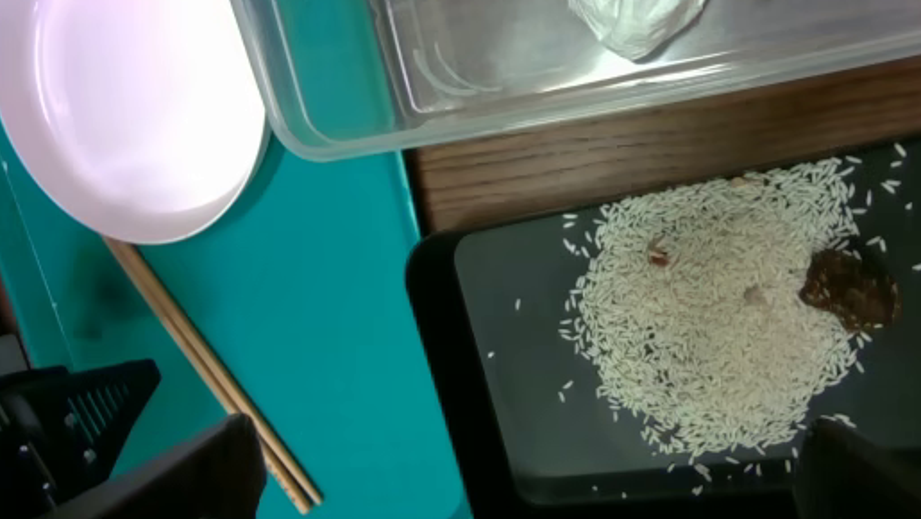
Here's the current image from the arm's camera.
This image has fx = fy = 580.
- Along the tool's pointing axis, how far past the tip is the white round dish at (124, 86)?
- 27.3 centimeters
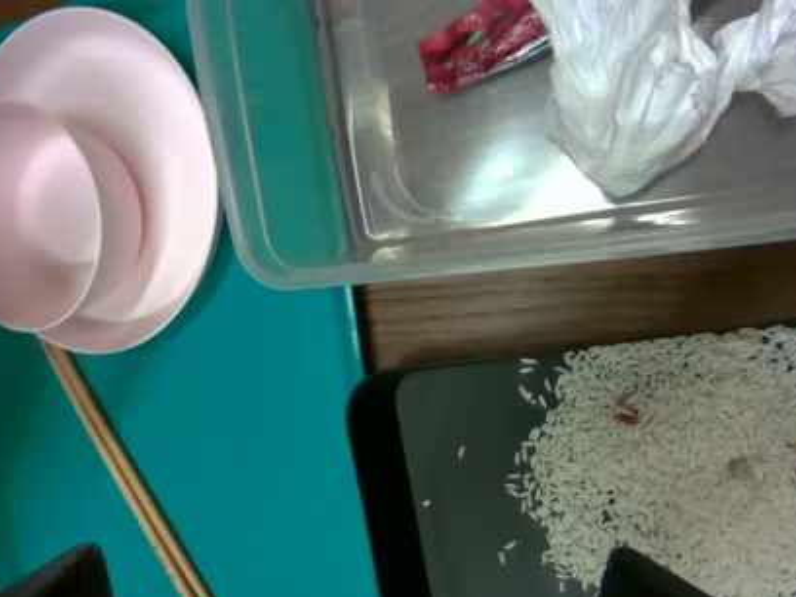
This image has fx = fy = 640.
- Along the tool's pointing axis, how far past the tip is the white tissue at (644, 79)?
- 16.0 centimeters
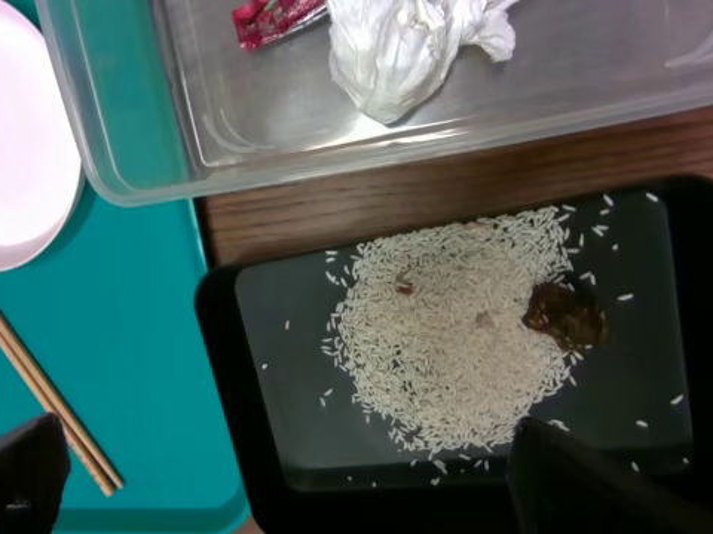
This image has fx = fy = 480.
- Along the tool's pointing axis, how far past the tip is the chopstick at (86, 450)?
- 20.7 centimeters
